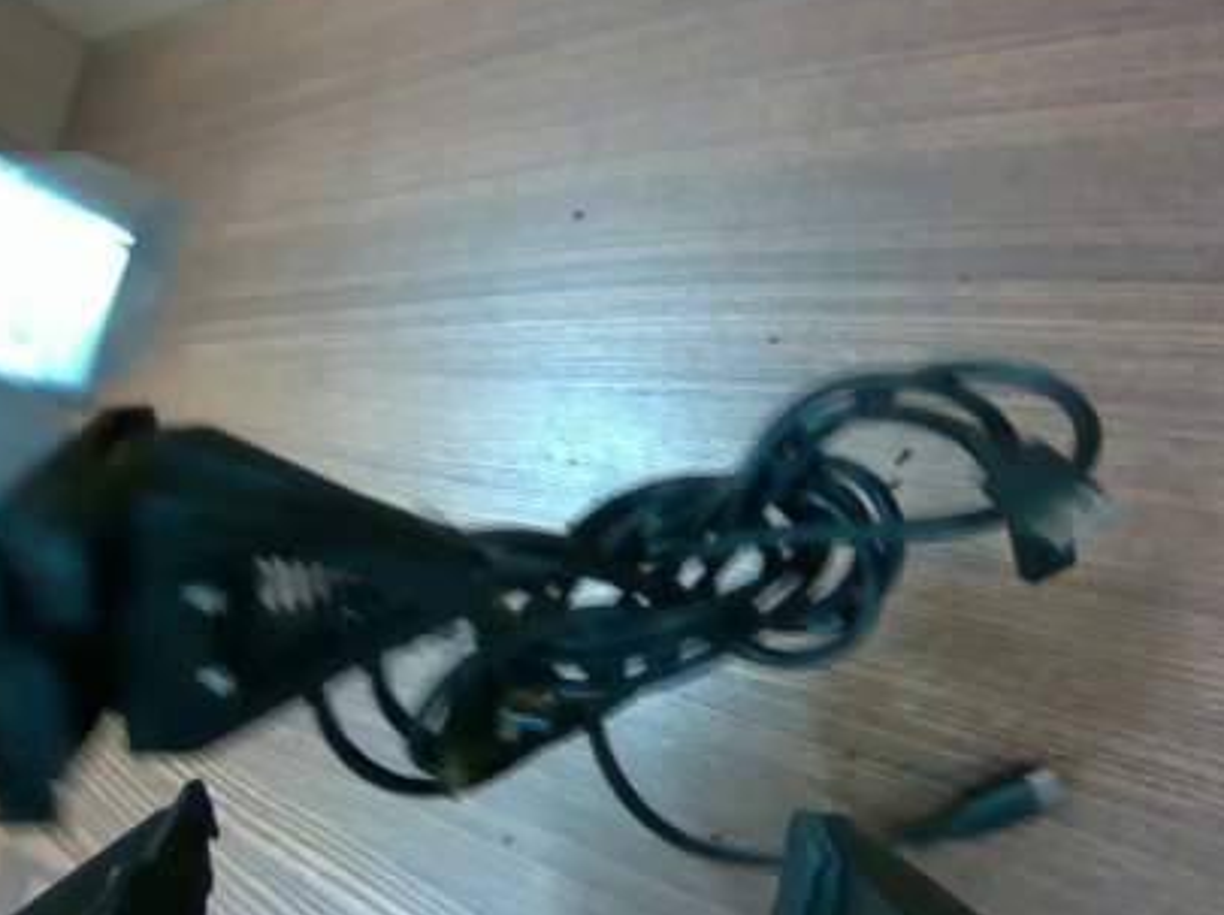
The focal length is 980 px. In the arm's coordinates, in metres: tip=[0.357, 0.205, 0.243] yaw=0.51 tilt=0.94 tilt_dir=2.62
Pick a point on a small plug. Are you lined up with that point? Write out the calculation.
Small plug: at (1016, 798)
Where the gripper would land if lowered straight down: (997, 850)
Gap right in the picture ≈ 0.007 m
Gap up in the picture ≈ 0.014 m
Picture right, in the arm's axes = (cos(yaw), sin(yaw)) = (cos(0.51), sin(0.51)) = (0.873, 0.488)
Picture up, in the arm's axes = (-sin(yaw), cos(yaw)) = (-0.488, 0.873)
Move = gap right · picture right + gap up · picture up = 0.007 · (0.873, 0.488) + 0.014 · (-0.488, 0.873) = (-0.001, 0.016) m
Target = tip + move = (0.357, 0.205) + (-0.001, 0.016) = (0.356, 0.221) m
Length of the move = √((-0.001)² + 0.016²) = 0.016 m
Lined up (within 0.02 m)? 0.016 < 0.02, so yes
